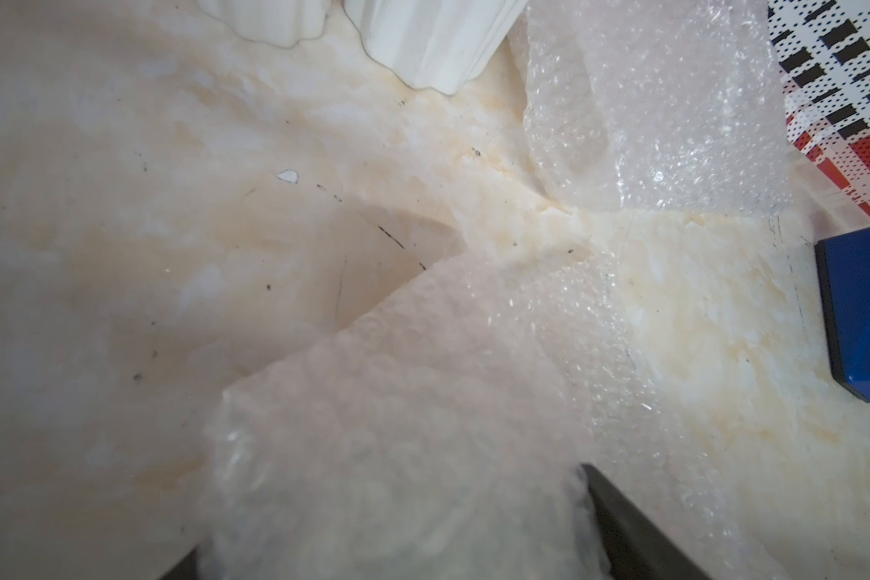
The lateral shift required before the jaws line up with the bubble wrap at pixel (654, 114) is 0.11 m to the right.
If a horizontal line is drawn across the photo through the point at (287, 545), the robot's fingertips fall above it.
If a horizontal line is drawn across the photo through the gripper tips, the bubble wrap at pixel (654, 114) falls above it.
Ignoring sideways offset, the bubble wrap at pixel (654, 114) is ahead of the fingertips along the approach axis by 0.12 m.
